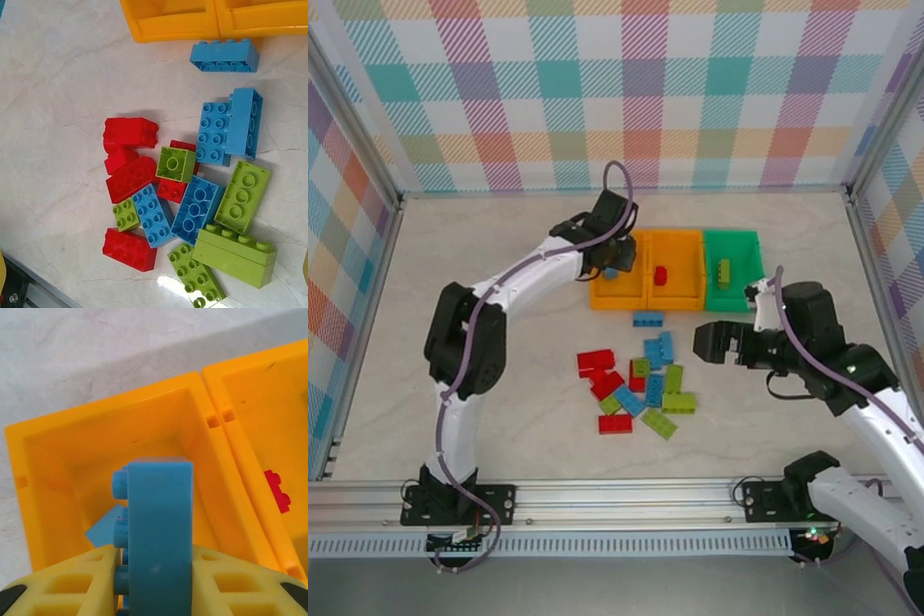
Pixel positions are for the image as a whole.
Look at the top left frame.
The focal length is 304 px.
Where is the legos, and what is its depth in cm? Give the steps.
Position in the image: (196, 209)
Edges: (185, 240), (208, 181)
Size in the image = sqrt((208 - 185)^2 + (240 - 181)^2) = 63 px
Real size ≈ 6.4 cm
Depth = focal length * real size / size in the image = 304 * 6.4 / 63 = 30.9 cm
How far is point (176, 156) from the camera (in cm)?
31.2
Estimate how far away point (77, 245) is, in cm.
41.5
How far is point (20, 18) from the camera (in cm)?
64.6
